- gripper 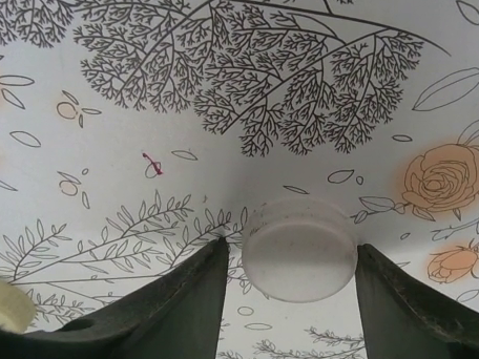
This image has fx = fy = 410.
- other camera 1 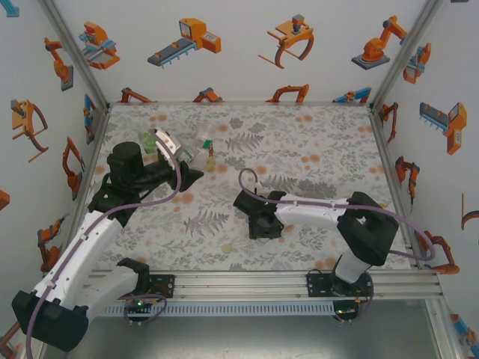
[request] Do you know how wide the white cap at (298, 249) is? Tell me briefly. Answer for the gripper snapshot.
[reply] The width of the white cap at (298, 249) is 38mm.
